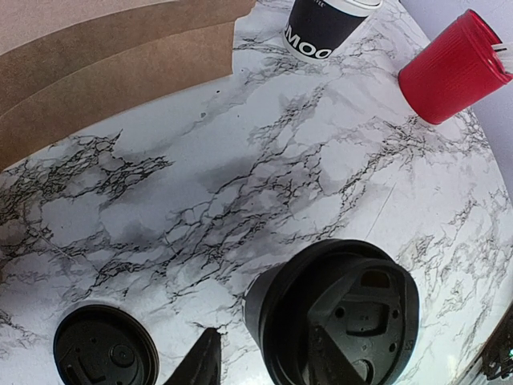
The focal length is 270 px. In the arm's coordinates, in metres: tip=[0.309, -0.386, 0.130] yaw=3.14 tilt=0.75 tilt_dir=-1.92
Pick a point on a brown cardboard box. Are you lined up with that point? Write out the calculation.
Brown cardboard box: at (102, 66)
Where the gripper would land if lowered straight down: (262, 337)
Error right in the picture ~ -0.107 m
Error up in the picture ~ 0.171 m
Picture right, in the arm's axes = (cos(yaw), sin(yaw)) = (cos(3.14), sin(3.14)) = (-1.000, 0.002)
Picture up, in the arm's axes = (-sin(yaw), cos(yaw)) = (-0.002, -1.000)
Move = error right * picture right + error up * picture up = -0.107 * (-1.000, 0.002) + 0.171 * (-0.002, -1.000) = (0.107, -0.171) m
New position = tip + move = (0.309, -0.386) + (0.107, -0.171) = (0.416, -0.557) m
Length of the move = sqrt(0.107**2 + (-0.171)**2) = 0.202 m
Lined up (within 0.02 m)? 0.202 >= 0.02, so no
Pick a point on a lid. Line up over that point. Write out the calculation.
Lid: at (102, 346)
Where the gripper would land if lowered straight down: (262, 337)
Error right in the picture ~ -0.092 m
Error up in the picture ~ -0.035 m
Picture right, in the arm's axes = (cos(yaw), sin(yaw)) = (cos(3.14), sin(3.14)) = (-1.000, 0.002)
Picture up, in the arm's axes = (-sin(yaw), cos(yaw)) = (-0.002, -1.000)
Move = error right * picture right + error up * picture up = -0.092 * (-1.000, 0.002) + (-0.035) * (-0.002, -1.000) = (0.092, 0.035) m
New position = tip + move = (0.309, -0.386) + (0.092, 0.035) = (0.401, -0.351) m
Length of the move = sqrt(0.092**2 + 0.035**2) = 0.098 m
Lined up already (within 0.02 m)? 0.098 >= 0.02, so no
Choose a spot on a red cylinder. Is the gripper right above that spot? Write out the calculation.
Red cylinder: at (458, 68)
Where the gripper would land if lowered straight down: (262, 337)
Error right in the picture ~ 0.264 m
Error up in the picture ~ 0.242 m
Picture right, in the arm's axes = (cos(yaw), sin(yaw)) = (cos(3.14), sin(3.14)) = (-1.000, 0.002)
Picture up, in the arm's axes = (-sin(yaw), cos(yaw)) = (-0.002, -1.000)
Move = error right * picture right + error up * picture up = 0.264 * (-1.000, 0.002) + 0.242 * (-0.002, -1.000) = (-0.264, -0.241) m
New position = tip + move = (0.309, -0.386) + (-0.264, -0.241) = (0.045, -0.627) m
Length of the move = sqrt((-0.264)**2 + (-0.241)**2) = 0.357 m
Lined up (within 0.02 m)? 0.357 >= 0.02, so no
